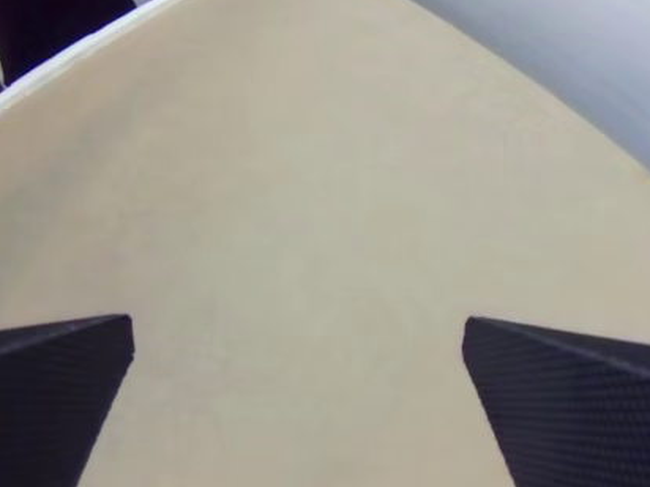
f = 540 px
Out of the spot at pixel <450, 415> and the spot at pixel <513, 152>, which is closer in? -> the spot at pixel <450, 415>
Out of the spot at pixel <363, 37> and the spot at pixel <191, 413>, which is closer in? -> the spot at pixel <191, 413>
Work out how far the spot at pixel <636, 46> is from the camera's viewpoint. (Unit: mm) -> 525 millimetres
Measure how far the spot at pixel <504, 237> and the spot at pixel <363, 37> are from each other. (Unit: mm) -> 289 millimetres
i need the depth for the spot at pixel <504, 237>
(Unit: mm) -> 456 millimetres
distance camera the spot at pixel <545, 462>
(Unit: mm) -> 79 millimetres
